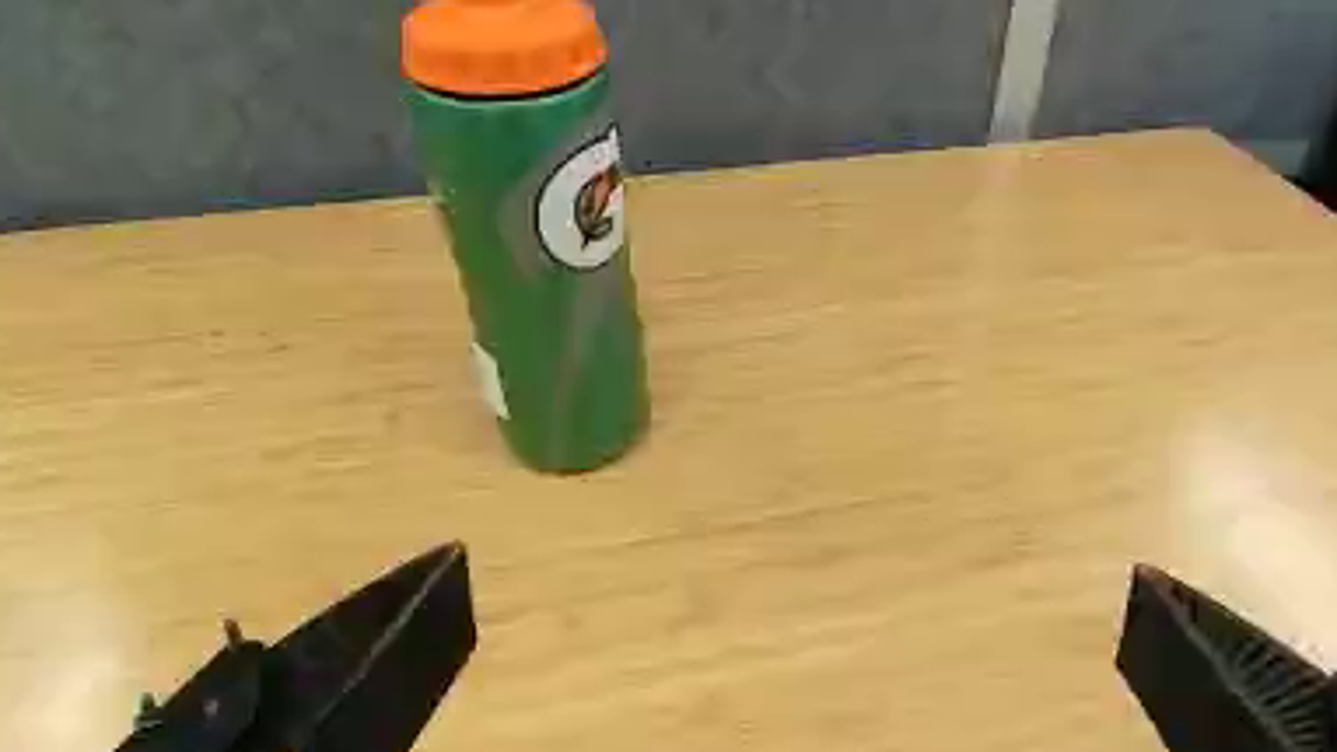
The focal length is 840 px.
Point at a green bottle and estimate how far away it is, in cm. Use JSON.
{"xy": [547, 288], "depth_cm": 33.1}
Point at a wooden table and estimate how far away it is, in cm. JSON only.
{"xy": [838, 739], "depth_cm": 30.4}
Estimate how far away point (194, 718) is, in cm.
11.4
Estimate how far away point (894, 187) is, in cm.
63.2
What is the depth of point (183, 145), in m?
0.567
